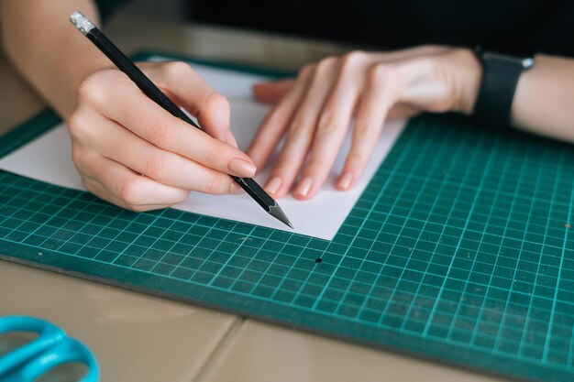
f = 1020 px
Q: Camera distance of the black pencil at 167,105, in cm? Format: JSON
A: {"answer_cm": 55.9}
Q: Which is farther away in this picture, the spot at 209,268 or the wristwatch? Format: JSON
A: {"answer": "wristwatch"}
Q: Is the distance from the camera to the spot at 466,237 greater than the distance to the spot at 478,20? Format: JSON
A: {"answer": false}
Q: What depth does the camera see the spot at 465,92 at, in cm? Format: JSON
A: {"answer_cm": 68.9}
